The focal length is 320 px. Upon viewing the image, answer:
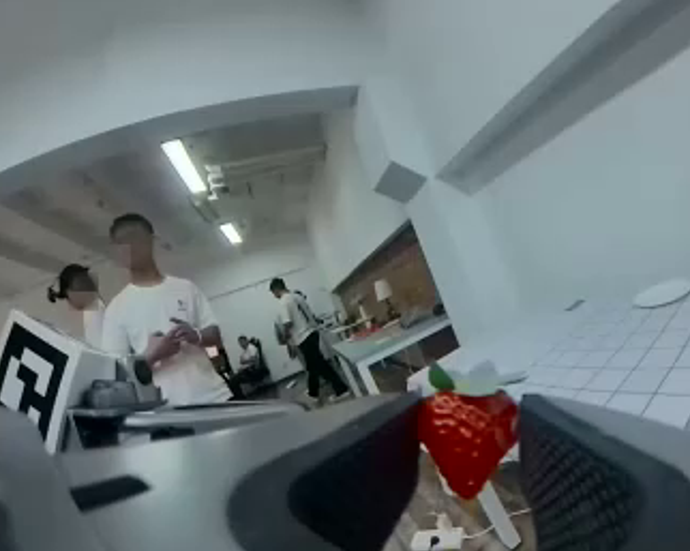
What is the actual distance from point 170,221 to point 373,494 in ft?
16.78

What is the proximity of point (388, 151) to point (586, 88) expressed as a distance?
99.9 cm

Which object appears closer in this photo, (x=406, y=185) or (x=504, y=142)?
(x=504, y=142)

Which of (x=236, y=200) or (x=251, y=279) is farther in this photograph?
(x=251, y=279)

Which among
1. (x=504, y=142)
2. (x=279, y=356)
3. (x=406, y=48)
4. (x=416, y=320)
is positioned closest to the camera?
(x=504, y=142)

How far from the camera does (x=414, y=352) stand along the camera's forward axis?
10.439ft

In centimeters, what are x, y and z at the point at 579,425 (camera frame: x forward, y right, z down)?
(7.1, 6.1, 4.5)

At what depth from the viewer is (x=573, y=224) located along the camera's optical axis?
2.894ft

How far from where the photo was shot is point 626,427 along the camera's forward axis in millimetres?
62

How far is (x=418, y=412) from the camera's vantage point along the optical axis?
109 mm

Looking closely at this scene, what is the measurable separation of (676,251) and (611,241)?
21.1 centimetres

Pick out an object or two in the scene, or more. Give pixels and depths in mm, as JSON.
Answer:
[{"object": "strawberry", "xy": [470, 440], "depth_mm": 100}]

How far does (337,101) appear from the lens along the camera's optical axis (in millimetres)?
1786

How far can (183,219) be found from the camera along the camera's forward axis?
181.07 inches

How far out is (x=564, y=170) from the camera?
0.84 meters

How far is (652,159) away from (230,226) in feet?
17.21

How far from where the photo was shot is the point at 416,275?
2.41 m

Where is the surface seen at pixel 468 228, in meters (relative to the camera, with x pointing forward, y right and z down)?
(1.447, 0.571, -0.220)
